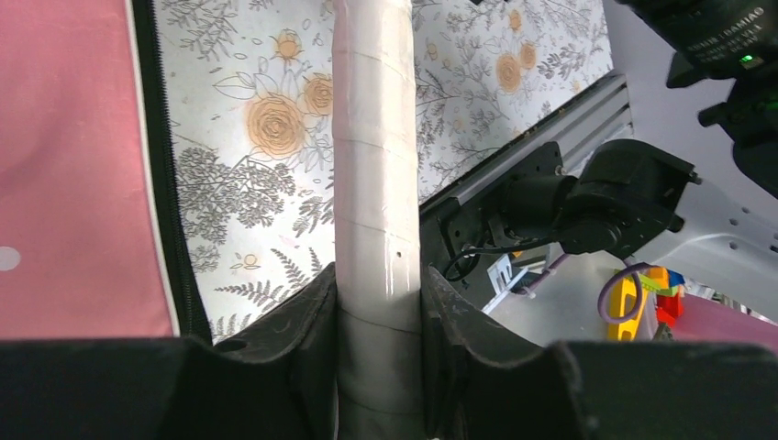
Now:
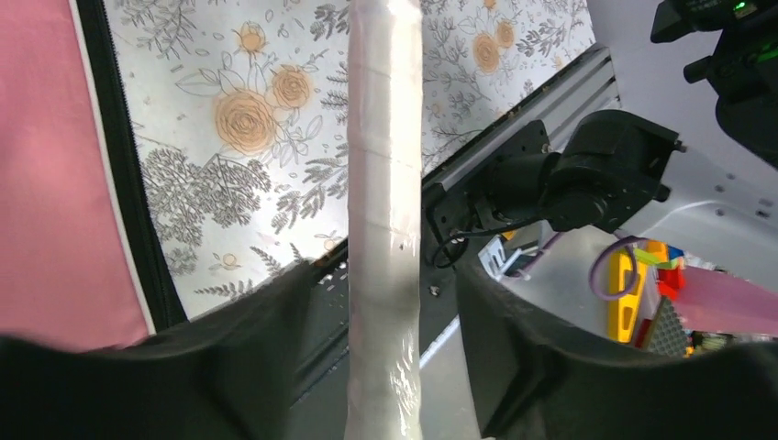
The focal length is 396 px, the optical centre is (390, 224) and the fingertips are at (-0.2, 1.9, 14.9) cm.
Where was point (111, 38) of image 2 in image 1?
[157, 36]
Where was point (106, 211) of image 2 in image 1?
[142, 205]
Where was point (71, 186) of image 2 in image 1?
[112, 180]
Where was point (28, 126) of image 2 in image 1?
[78, 120]
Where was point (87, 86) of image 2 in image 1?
[134, 82]
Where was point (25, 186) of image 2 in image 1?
[69, 178]
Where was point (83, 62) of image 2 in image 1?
[132, 59]
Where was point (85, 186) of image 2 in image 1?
[125, 181]
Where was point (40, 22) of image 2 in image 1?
[97, 20]
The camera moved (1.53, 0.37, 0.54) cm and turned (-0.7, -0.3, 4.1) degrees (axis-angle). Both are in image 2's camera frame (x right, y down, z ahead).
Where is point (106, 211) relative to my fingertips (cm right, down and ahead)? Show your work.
Match in image 1: (142, 205)
Lens distortion: small
Corrected for the turn = (142, 205) rotated by (0.7, 0.3, -4.1) degrees = (144, 218)
Shift in x = 144 - 106 = 38 px
Pixels from centre = 144 - 390 = -246 px
Depth = (focal length * move right - pixels from centre * move ahead) / shift = (396 * 1.53 - (-246) * 0.54) / 38 = (605.88 - (-132.84)) / 38 = 738.72 / 38 = 19.4 cm
Right of the camera: about -14.1 cm
Down from the camera: about -0.6 cm
From the fingertips = (right, down, depth) - fingertips = (-14.1, -0.6, 19.4) - (-0.2, 1.9, 14.9) = (-13.9, -2.5, 4.5) cm
Between the fingers? no
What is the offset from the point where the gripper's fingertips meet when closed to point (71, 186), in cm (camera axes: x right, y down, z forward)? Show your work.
Match in image 1: (112, 180)
Lens distortion: small
Corrected for the turn = (112, 180) rotated by (0.7, 0.3, -4.1) degrees = (112, 195)
Shift in x = 112 - 71 = 41 px
Pixels from centre = 112 - 390 = -278 px
Depth = (focal length * move right - pixels from centre * move ahead) / shift = (396 * 1.53 - (-278) * 0.54) / 41 = (605.88 - (-150.12)) / 41 = 756 / 41 = 18.4 cm
Right of the camera: about -15.1 cm
Down from the camera: about -1.8 cm
From the fingertips = (right, down, depth) - fingertips = (-15.1, -1.8, 18.4) - (-0.2, 1.9, 14.9) = (-14.9, -3.7, 3.5) cm
Between the fingers? no
